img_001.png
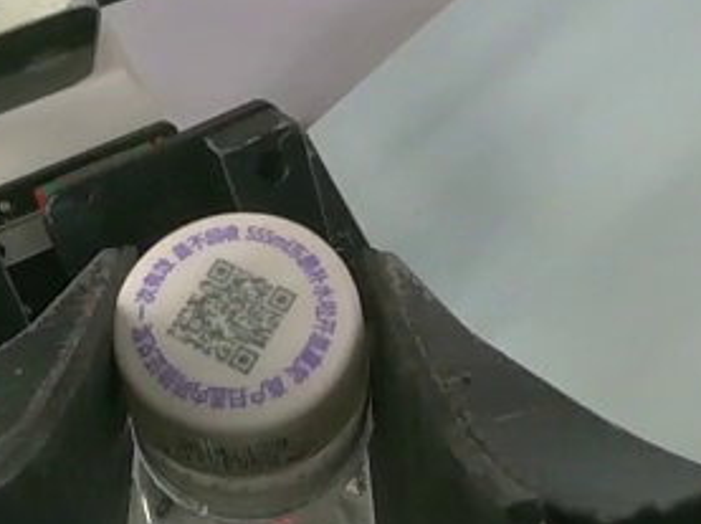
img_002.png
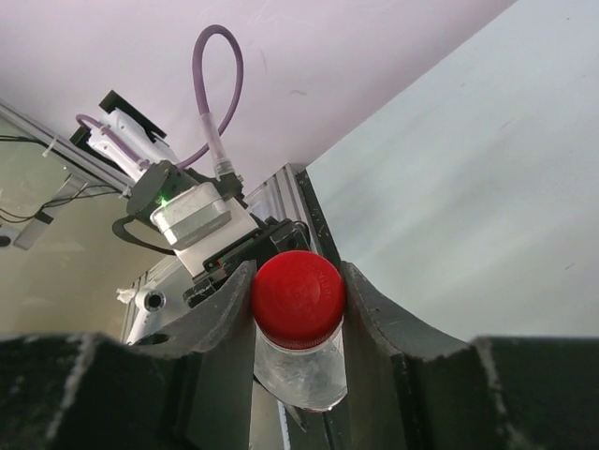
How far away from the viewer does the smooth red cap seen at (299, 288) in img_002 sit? Approximately 12.0 centimeters.
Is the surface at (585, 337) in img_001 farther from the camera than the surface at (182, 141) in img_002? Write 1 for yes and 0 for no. 0
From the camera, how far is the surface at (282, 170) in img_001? Approximately 22.8 centimeters.
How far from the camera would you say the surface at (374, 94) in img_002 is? Approximately 78.2 centimeters.
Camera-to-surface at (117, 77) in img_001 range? Approximately 22.8 centimeters.
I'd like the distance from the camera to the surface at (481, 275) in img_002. Approximately 43.7 centimeters.
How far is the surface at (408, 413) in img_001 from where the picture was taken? Approximately 10.0 centimeters.
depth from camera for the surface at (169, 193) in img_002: Approximately 29.2 centimeters.
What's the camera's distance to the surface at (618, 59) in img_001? Approximately 63.8 centimeters.
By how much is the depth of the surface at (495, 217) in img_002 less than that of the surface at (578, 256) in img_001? 11.3 centimeters.
